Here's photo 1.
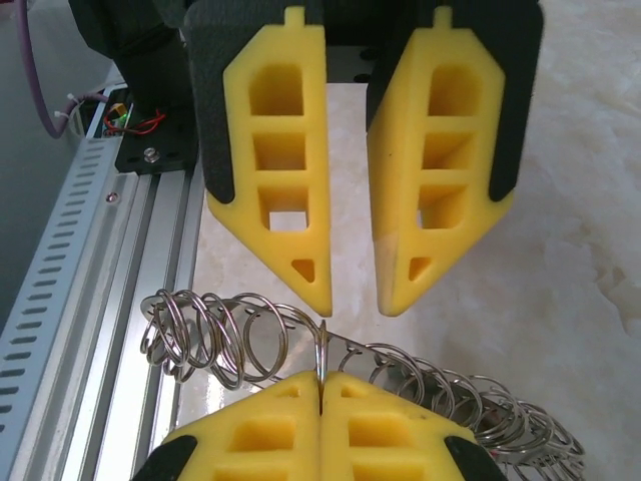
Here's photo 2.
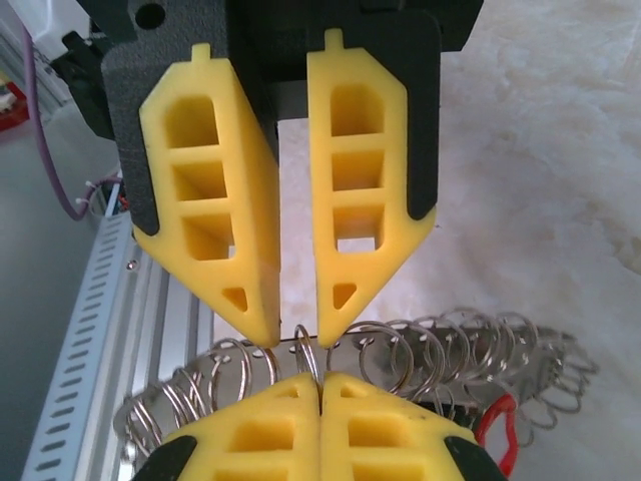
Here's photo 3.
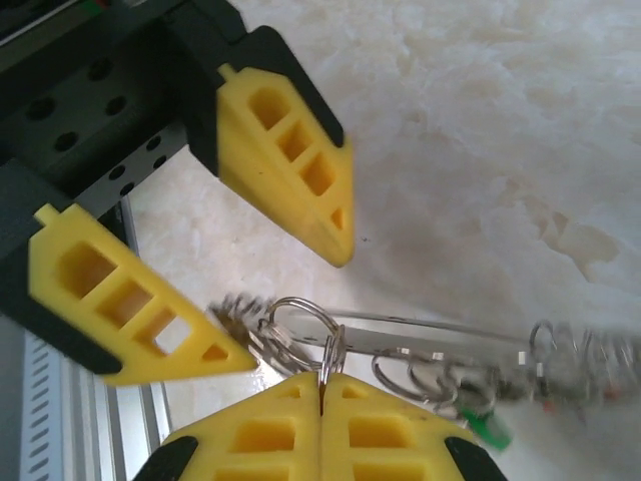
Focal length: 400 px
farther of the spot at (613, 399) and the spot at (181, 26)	The spot at (613, 399).
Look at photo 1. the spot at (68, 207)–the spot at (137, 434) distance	20.6 centimeters.
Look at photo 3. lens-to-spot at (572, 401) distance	19.2 centimeters.
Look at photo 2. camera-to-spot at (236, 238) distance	8.4 centimeters.
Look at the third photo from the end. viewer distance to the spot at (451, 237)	8.7 centimeters.
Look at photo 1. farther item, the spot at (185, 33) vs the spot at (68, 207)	The spot at (68, 207).
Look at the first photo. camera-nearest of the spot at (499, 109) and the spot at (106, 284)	The spot at (499, 109).
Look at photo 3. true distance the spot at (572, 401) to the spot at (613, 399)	1.7 centimeters.
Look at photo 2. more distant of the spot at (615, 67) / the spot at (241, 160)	The spot at (615, 67).
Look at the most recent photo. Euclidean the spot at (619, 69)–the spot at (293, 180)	27.7 centimeters.
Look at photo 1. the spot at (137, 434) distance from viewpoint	22.3 centimeters.
